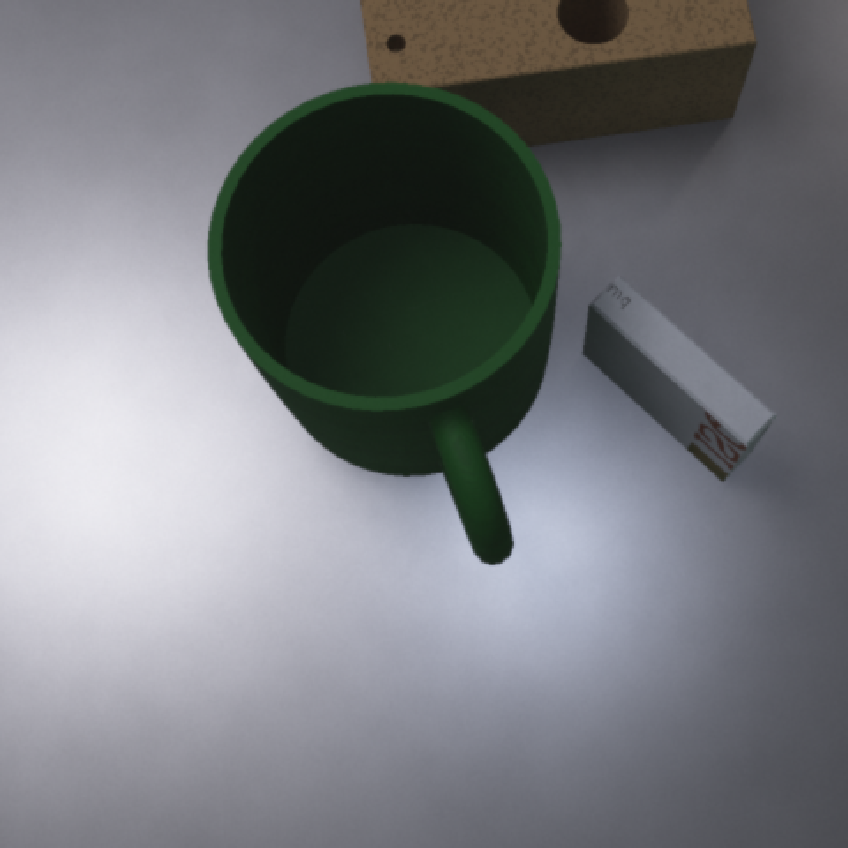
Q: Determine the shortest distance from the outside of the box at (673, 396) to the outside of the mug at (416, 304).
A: Roughly 0.8 centimetres
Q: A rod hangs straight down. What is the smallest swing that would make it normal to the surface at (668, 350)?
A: Roughly 0 degrees
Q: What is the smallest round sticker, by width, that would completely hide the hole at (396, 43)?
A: Roughly 0.5 centimetres
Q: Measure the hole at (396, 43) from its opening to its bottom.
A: Roughly 0.7 centimetres
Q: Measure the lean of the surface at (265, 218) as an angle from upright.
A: Roughly 1 degree
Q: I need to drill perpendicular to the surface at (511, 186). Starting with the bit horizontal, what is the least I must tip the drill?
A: Roughly 1 degree
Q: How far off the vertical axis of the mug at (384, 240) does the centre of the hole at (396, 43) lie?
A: Roughly 7.0 centimetres
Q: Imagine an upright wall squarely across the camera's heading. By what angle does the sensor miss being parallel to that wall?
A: Roughly 74 degrees
